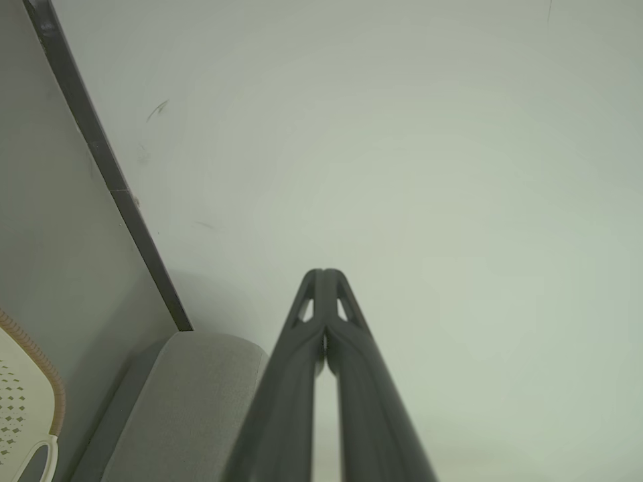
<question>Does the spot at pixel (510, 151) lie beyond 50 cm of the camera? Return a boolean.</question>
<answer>False</answer>
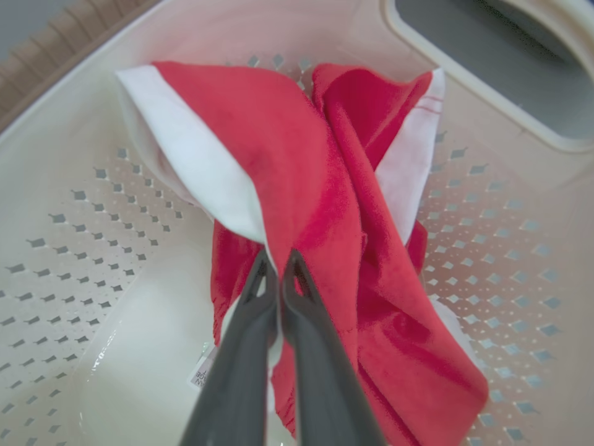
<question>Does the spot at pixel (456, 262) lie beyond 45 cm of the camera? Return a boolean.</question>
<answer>False</answer>
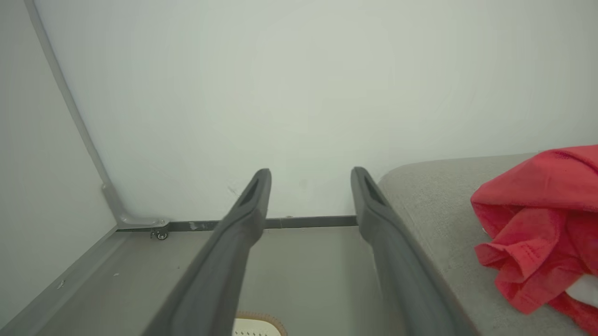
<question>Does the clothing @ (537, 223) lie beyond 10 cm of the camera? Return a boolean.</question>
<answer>True</answer>
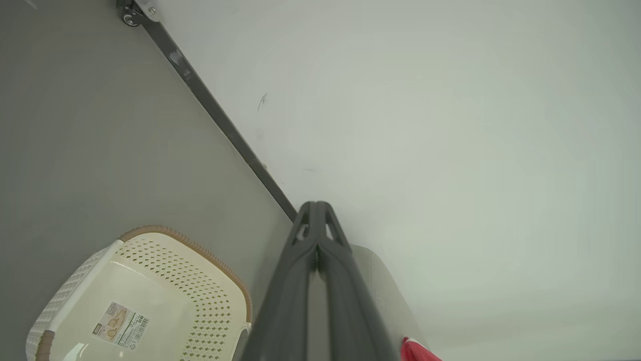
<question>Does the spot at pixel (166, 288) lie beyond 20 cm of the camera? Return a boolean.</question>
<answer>True</answer>
